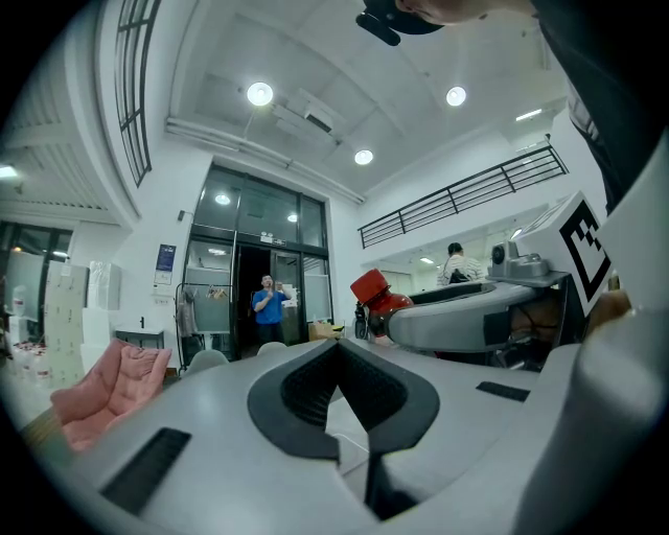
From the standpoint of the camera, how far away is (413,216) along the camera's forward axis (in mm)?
4118

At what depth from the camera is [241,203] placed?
131.72 inches

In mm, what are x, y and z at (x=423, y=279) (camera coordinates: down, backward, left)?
(809, -6952, -4272)

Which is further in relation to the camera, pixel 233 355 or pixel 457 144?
pixel 457 144

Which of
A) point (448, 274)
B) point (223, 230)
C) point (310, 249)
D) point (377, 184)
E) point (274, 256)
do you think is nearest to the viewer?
point (448, 274)

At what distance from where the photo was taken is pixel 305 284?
4.081m

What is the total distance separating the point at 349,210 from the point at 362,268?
2.110 m

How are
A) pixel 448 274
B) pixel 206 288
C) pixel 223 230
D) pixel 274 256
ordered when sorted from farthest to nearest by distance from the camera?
pixel 274 256, pixel 223 230, pixel 206 288, pixel 448 274

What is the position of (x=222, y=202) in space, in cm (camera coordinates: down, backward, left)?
(-138.1, -300.4, 256.4)

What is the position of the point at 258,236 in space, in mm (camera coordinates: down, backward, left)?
(-600, -3381, 1748)

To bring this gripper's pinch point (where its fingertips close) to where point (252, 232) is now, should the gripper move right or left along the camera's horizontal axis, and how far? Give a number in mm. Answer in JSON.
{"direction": "left", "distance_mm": 1930}

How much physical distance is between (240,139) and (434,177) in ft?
16.703

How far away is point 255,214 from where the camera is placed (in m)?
3.544

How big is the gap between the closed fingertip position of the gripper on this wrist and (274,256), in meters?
3.799

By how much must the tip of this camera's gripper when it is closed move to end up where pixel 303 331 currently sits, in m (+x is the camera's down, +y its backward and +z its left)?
(1.641, -3.518, 0.772)

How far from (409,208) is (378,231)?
1188 millimetres

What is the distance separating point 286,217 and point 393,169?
3948mm

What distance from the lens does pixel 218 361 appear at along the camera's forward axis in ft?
3.378

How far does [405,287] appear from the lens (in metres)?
7.175

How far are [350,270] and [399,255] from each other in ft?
5.248

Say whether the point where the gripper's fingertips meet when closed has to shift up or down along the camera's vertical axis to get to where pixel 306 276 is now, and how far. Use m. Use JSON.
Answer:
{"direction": "down", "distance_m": 0.314}

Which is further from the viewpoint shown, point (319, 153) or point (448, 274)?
point (319, 153)

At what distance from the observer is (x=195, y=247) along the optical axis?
249.1 cm

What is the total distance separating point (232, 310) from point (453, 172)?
6259 mm

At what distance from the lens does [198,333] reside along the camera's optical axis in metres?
2.173

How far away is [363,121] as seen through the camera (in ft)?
11.636

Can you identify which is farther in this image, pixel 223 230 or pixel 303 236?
pixel 303 236
